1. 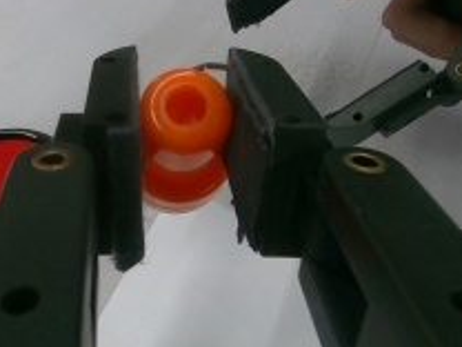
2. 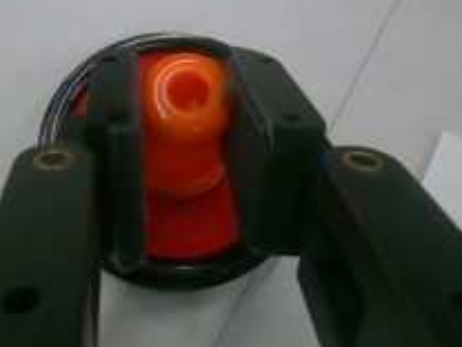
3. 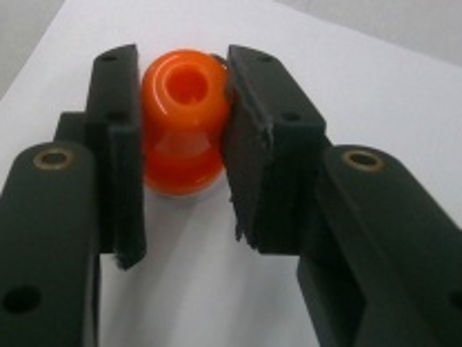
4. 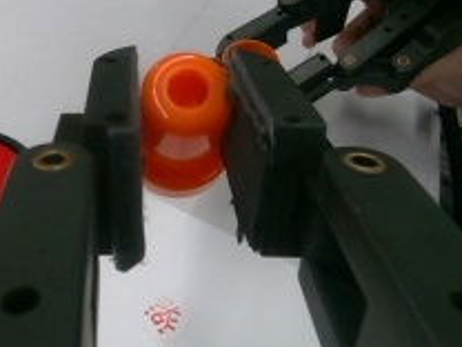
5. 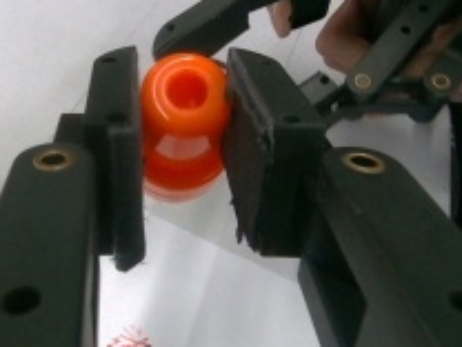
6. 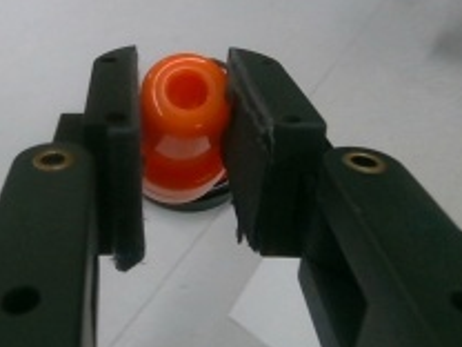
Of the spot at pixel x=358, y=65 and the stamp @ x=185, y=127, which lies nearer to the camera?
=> the stamp @ x=185, y=127
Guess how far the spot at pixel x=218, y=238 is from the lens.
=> 23.0 cm
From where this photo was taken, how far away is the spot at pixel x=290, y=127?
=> 8.2 cm
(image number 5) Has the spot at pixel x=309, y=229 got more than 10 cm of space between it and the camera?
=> nope
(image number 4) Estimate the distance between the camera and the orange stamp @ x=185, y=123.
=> 9.8 cm
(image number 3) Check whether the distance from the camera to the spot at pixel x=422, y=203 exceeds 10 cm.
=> nope
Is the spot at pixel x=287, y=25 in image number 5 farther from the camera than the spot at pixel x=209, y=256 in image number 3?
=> yep
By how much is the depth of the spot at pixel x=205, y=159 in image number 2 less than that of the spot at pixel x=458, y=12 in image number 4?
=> 12.2 cm
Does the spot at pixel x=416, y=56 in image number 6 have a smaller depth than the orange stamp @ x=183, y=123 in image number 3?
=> nope
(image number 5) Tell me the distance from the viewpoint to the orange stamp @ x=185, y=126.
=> 9.9 cm
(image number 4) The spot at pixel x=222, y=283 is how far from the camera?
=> 24.0 cm
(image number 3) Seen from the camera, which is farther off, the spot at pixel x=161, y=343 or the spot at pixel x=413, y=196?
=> the spot at pixel x=161, y=343
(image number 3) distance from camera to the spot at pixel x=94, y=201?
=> 6.4 cm
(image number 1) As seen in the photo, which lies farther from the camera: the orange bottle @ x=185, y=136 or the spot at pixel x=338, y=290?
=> the orange bottle @ x=185, y=136
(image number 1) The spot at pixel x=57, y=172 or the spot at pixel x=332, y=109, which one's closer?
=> the spot at pixel x=57, y=172
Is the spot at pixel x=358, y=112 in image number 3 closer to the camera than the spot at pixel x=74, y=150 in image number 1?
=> nope
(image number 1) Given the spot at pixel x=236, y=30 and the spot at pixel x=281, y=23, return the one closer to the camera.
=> the spot at pixel x=236, y=30
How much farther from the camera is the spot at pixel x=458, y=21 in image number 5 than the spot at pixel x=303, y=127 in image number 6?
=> 9.7 cm
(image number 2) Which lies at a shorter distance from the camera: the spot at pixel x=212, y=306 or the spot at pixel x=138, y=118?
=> the spot at pixel x=138, y=118
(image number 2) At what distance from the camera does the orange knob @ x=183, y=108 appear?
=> 10.2 cm
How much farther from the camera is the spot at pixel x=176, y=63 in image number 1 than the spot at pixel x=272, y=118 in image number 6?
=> 20.0 cm
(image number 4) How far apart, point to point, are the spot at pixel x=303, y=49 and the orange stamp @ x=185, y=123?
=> 31.2 cm
